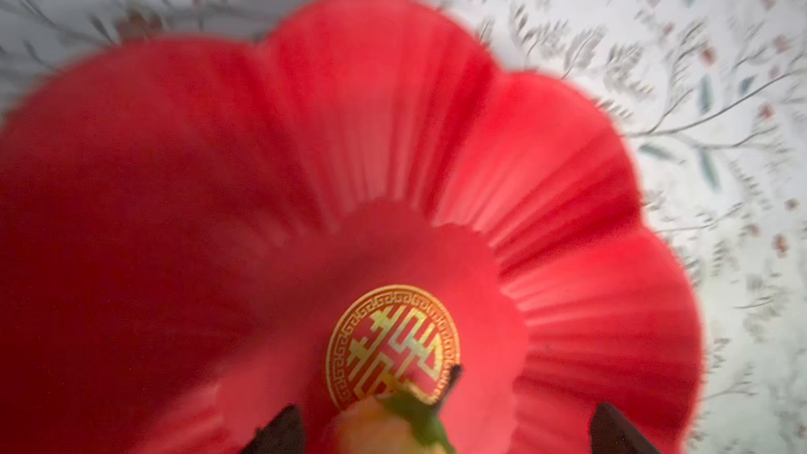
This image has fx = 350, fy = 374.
**Question:** Left or right of the gripper: the red flower-shaped fruit bowl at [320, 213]?
**Answer:** left

**Question:** The red flower-shaped fruit bowl: how far in front of the fingers, along the direction the hand points? No need to be exact.
**Answer:** 7 cm

